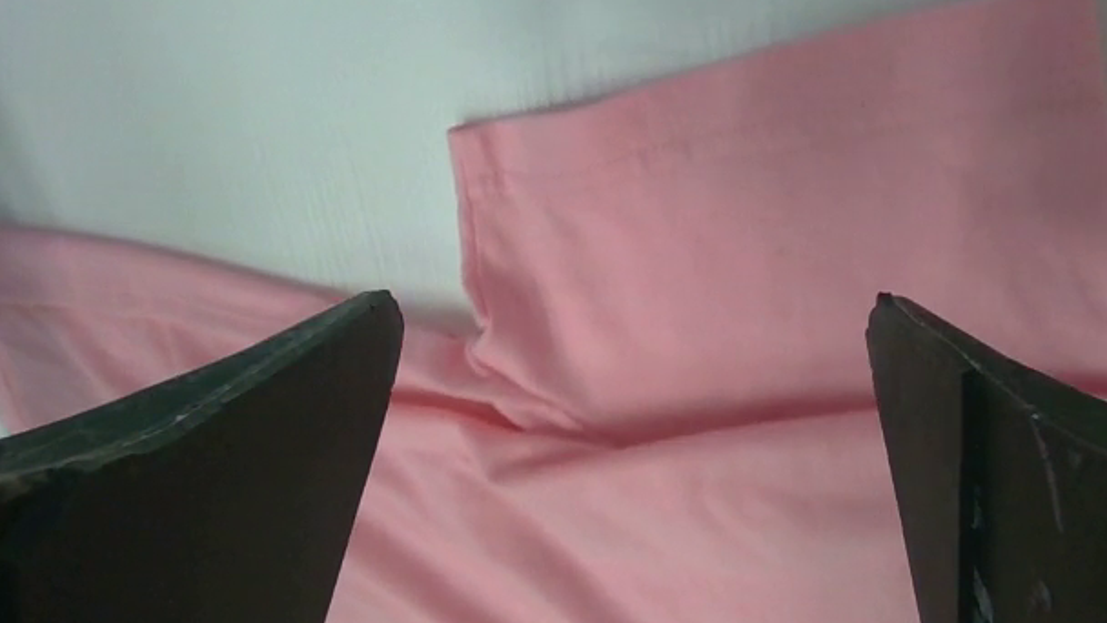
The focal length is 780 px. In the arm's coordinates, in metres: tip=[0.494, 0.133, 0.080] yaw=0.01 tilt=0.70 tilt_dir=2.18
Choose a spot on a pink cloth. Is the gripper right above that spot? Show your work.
Pink cloth: at (627, 501)
Going straight down, the gripper lands at: (734, 224)
Gap right in the picture ≈ -0.035 m
Gap up in the picture ≈ -0.099 m
Picture right, in the arm's axes = (cos(yaw), sin(yaw)) = (cos(0.01), sin(0.01)) = (1.000, 0.010)
Picture up, in the arm's axes = (-sin(yaw), cos(yaw)) = (-0.010, 1.000)
Move = gap right × picture right + gap up × picture up = -0.035 × (1.000, 0.010) + (-0.099) × (-0.010, 1.000) = (-0.034, -0.099) m
New position = tip + move = (0.494, 0.133) + (-0.034, -0.099) = (0.460, 0.034) m
Distance to move = √((-0.034)² + (-0.099)²) = 0.105 m
Lined up (within 0.02 m)? 0.105 ≥ 0.02, so no
